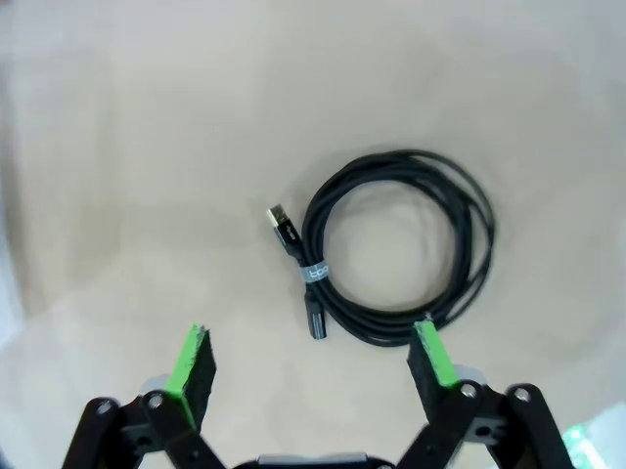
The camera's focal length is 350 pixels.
Q1. Find the depth of the surface at column 431, row 193.
A1. 23.6 cm

Q2. How far does the camera sit from the surface at column 287, row 216?
A2. 23.7 cm

Q3. From the camera, how far is the surface at column 354, row 125?
A3. 23.3 cm

Q4. Judging from the image, how far is the surface at column 571, row 189 from the surface at column 95, row 239?
A4. 39.1 cm

Q5. From the camera's point of view, how much farther is the surface at column 363, row 41 than the surface at column 472, row 397?
A5. 13.1 cm

Q6. Does the gap between the lens and the surface at column 571, row 189 exceed 15 cm?
A6. yep

Q7. Does the surface at column 95, row 239 sit beyond the 60 cm mark from the camera?
A7. nope

